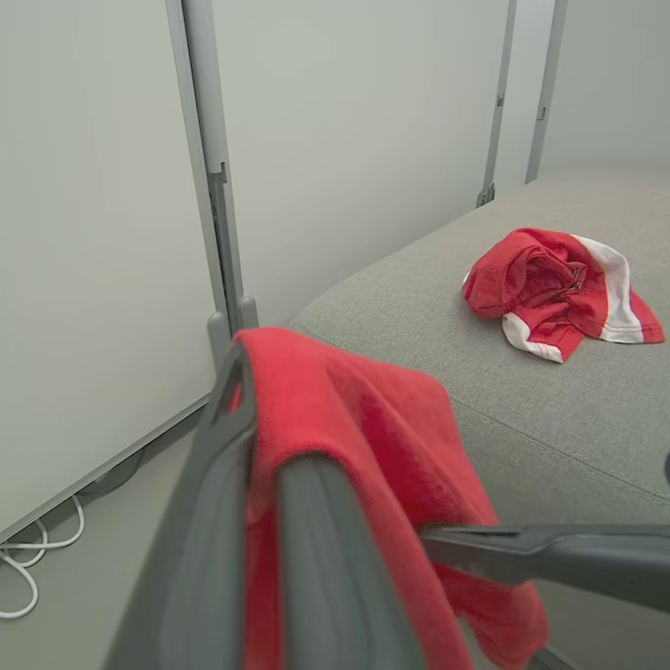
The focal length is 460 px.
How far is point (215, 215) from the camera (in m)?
0.786
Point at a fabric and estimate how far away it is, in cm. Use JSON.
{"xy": [571, 429], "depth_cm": 39.0}
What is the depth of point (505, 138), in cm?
134.1
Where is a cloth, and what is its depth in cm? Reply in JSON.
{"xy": [546, 282], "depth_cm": 48.1}
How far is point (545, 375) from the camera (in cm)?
43.5
